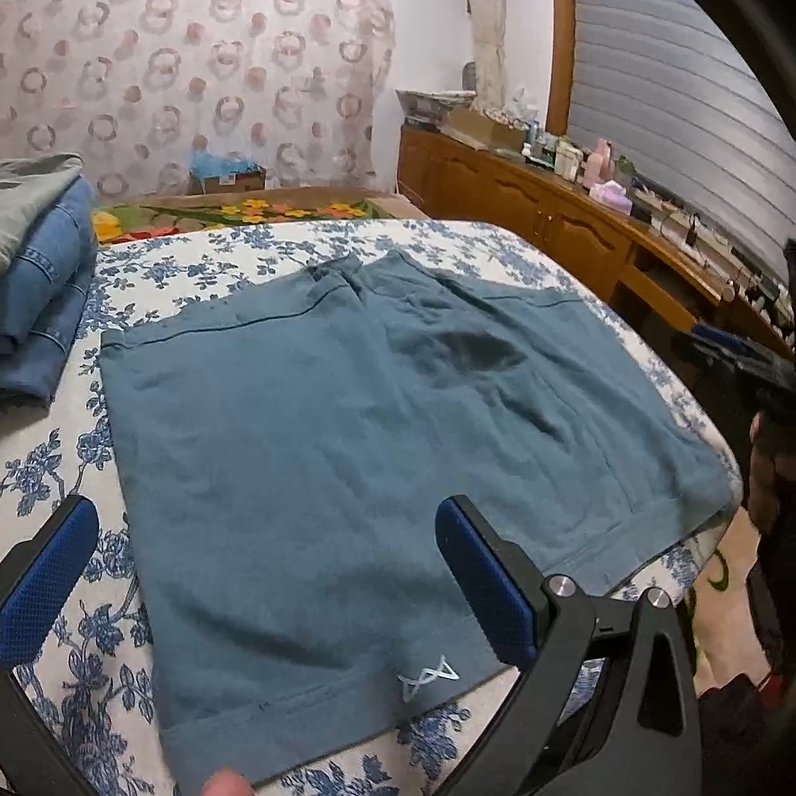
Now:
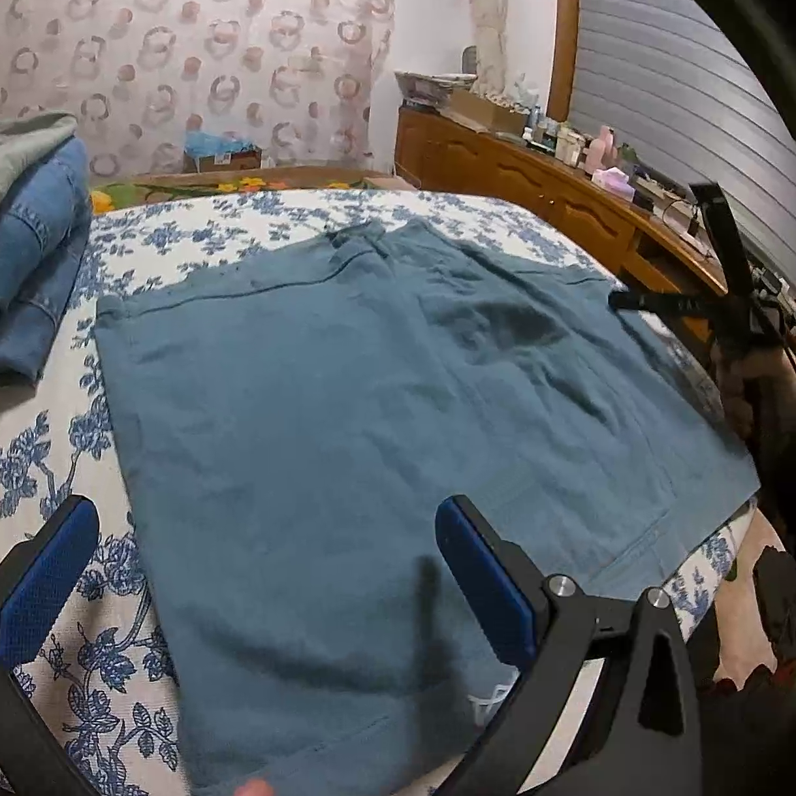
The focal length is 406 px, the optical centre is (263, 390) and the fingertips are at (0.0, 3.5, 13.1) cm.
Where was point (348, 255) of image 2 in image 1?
[324, 290]
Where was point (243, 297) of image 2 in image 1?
[229, 330]
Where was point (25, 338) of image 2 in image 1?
[39, 366]
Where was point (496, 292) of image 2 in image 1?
[459, 320]
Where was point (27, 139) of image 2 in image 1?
[38, 186]
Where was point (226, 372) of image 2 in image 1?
[210, 397]
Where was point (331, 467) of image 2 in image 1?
[293, 478]
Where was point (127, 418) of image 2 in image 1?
[126, 436]
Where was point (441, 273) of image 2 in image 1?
[411, 304]
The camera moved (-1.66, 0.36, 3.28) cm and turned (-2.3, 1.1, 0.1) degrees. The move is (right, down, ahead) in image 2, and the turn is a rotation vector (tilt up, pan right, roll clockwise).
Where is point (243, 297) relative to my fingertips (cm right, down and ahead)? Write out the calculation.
Match in image 1: (229, 330)
Lens distortion: small
Without the rotation = (229, 330) rotated by (2.3, -1.1, -0.1) degrees = (221, 313)
Disparity in x = 221 - 243 = -22 px
Pixels from centre = 221 - 263 = -42 px
Depth = (focal length * move right - pixels from centre * move ahead) / disparity = (406 * (-1.66) - (-42) * 3.28) / (-22) = (-673.96 - (-137.76)) / (-22) = -536.2 / (-22) = 24.4 cm
Right of the camera = (x - centre x) * depth / focal length = (243 - 263) * 24.4 / 406 = -1.2 cm
Down from the camera = (y - centre y) * depth / focal length = (297 - 390) * 24.4 / 406 = -5.6 cm
From the fingertips = (right, down, depth) - fingertips = (-1.2, -5.6, 24.4) - (0.0, 3.5, 13.1) = (-1.2, -9.1, 11.3) cm
Between the fingers? no
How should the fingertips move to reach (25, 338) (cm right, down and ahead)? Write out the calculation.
Match in image 1: (39, 366)
Lens distortion: too large to triangulate
Depth by eye ~ 18.0 cm
Right of the camera ~ -12.1 cm
Down from the camera ~ -2.6 cm
From the fingertips = (right, down, depth) - fingertips = (-12.1, -2.6, 18.0) - (0.0, 3.5, 13.1) = (-12.1, -6.1, 4.9) cm
Between the fingers? no
